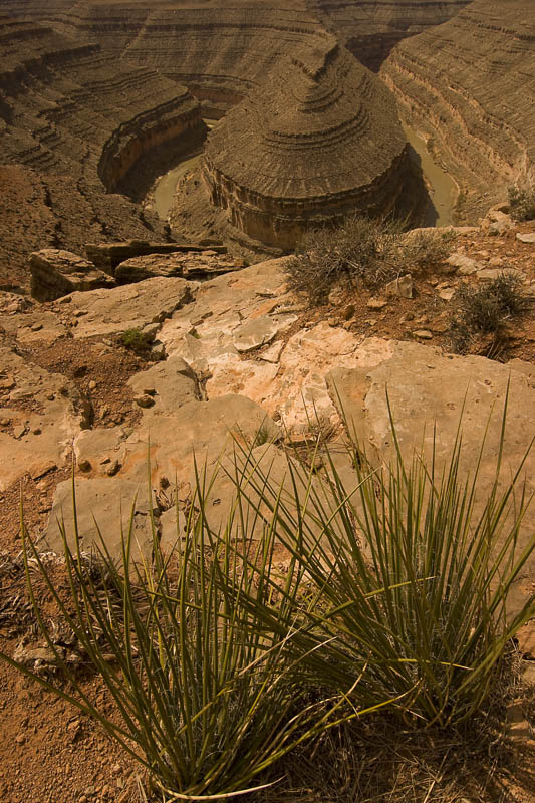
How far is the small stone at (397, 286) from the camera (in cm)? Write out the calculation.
Endpoints: (385, 286), (413, 286)
Real span ≈ 23.0 cm
Span in the image = 413 - 385 = 28 px
Focal length ≈ 480 px
Depth = focal length × real span / span in the image = 480 × 23.0 / 28 = 394.3 cm
